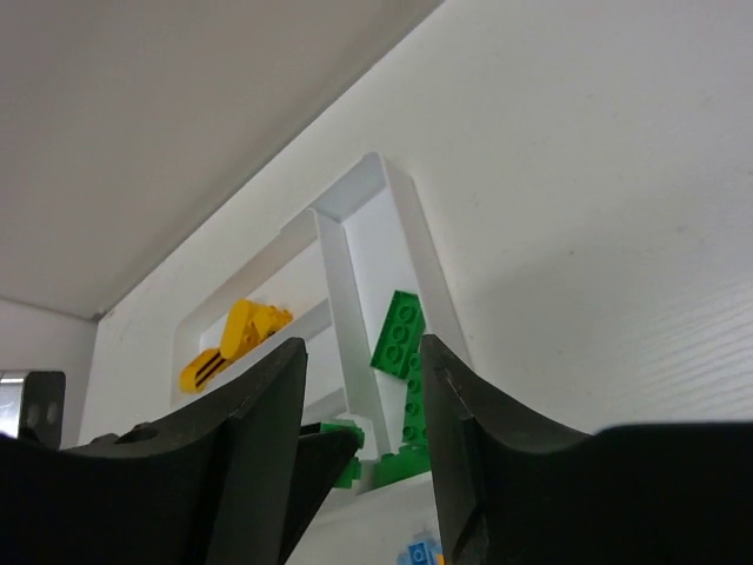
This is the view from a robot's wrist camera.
- Someone faces the lens and wants the yellow studded plastic brick at pixel <207, 365>. Starting from the green studded plastic brick at pixel <404, 326>, which way should they reach, their left or right?
Options: left | right
- right
- In standard pixel coordinates, does the yellow studded plastic brick at pixel <207, 365> have a smaller x-coordinate than the green studded plastic brick at pixel <404, 326>?
Options: yes | no
- yes
